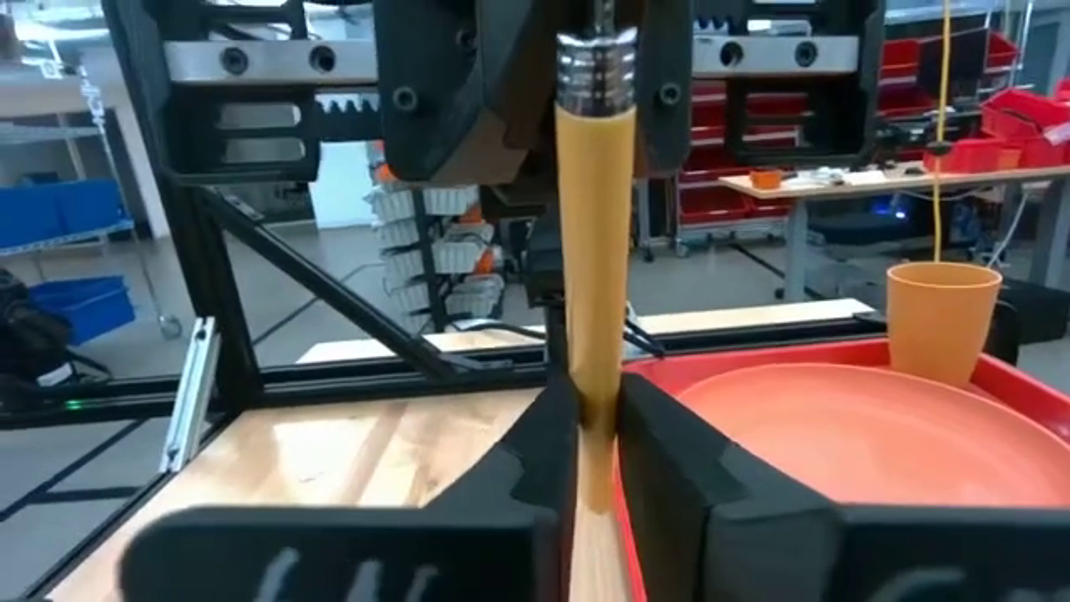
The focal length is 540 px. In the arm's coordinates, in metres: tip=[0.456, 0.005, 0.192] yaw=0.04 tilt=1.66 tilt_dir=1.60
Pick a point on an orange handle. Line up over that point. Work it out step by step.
Orange handle: at (594, 360)
Where the gripper would land: (589, 396)
Error right in the picture: about 0.000 m
Error up in the picture: about -0.015 m, ignoring height (the point only appears above the landing spot because of the viewpoint)
Picture right, in the arm's axes = (cos(yaw), sin(yaw)) = (cos(0.04), sin(0.04)) = (0.999, 0.040)
Picture up, in the arm's axes = (-sin(yaw), cos(yaw)) = (-0.040, 0.999)
Move = error right * picture right + error up * picture up = 0.000 * (0.999, 0.040) + (-0.015) * (-0.040, 0.999) = (0.001, -0.015) m
Target = tip + move = (0.456, 0.005) + (0.001, -0.015) = (0.457, -0.010) m
Distance to move = sqrt(0.001^2 + (-0.015)^2) = 0.015 m
Lined up to begin with (within 0.02 m)? 0.015 < 0.02, so yes
